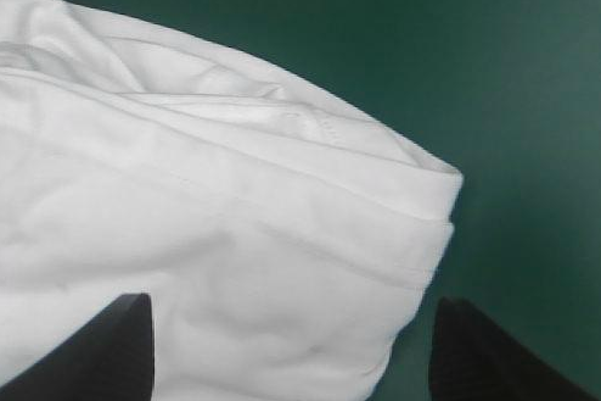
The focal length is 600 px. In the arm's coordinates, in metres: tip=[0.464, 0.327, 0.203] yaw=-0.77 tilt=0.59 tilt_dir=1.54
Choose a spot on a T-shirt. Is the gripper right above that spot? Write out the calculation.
T-shirt: pixel (201, 210)
Where the gripper would land: (399, 291)
Offset right in the image ≈ -0.062 m
Offset up in the image ≈ 0.026 m
Image right, in the arm's axes = (cos(yaw), sin(yaw)) = (cos(-0.77), sin(-0.77)) = (0.718, -0.696)
Image up, in the arm's axes = (-sin(yaw), cos(yaw)) = (0.696, 0.718)
Move = offset right · image right + offset up · image up = -0.062 · (0.718, -0.696) + 0.026 · (0.696, 0.718) = (-0.026, 0.062) m
New position = tip + move = (0.464, 0.327) + (-0.026, 0.062) = (0.438, 0.389) m
Distance to move = √((-0.026)² + 0.062²) = 0.067 m
Lined up (within 0.02 m)? 0.067 ≥ 0.02, so no
